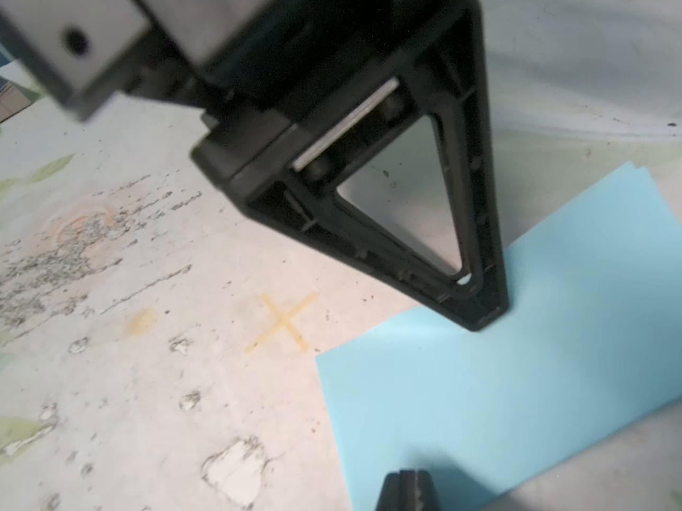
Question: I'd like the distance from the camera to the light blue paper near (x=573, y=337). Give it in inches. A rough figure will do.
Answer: 4 in

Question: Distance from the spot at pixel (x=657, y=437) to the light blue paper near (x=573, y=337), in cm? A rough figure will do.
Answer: 3 cm

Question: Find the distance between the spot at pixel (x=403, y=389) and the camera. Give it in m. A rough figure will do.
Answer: 0.11 m

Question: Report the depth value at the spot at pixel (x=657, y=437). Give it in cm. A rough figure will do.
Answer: 8 cm

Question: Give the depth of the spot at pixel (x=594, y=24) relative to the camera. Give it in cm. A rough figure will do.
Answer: 20 cm

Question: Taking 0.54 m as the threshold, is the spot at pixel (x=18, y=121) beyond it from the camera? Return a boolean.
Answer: false

